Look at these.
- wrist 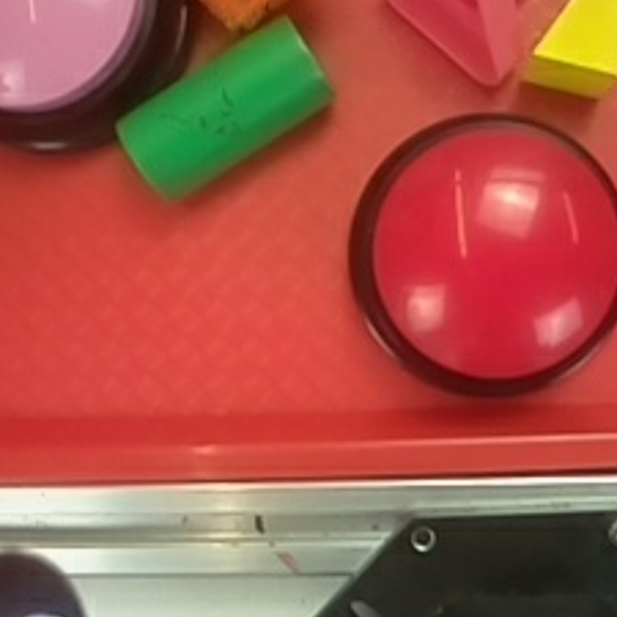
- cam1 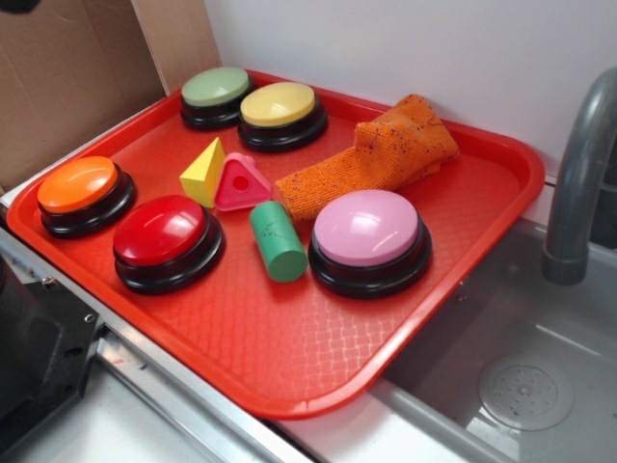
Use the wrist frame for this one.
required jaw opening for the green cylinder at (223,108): 3.0cm
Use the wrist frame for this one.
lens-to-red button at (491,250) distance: 25.9cm
